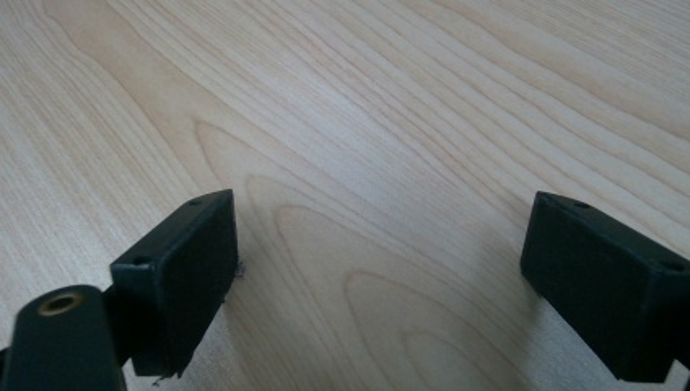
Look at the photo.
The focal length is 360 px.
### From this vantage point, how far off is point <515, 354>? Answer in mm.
88 millimetres.

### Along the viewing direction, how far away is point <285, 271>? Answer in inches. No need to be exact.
4 inches.

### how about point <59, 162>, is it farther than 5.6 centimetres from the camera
Yep.

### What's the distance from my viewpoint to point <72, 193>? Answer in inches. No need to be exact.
4 inches.

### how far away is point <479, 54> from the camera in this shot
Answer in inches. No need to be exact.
5 inches.

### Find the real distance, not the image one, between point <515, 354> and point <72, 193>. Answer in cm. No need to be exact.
14 centimetres.

